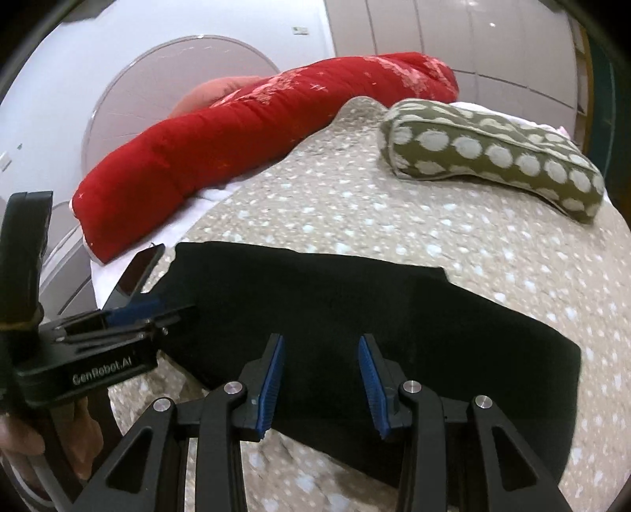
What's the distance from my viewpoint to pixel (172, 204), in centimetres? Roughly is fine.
Maybe 39 centimetres.
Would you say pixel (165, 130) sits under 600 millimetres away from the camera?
yes
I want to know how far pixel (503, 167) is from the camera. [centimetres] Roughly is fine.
About 24 centimetres from the camera.
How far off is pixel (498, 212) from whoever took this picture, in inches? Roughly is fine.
10 inches, roughly.
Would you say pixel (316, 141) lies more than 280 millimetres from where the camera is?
yes
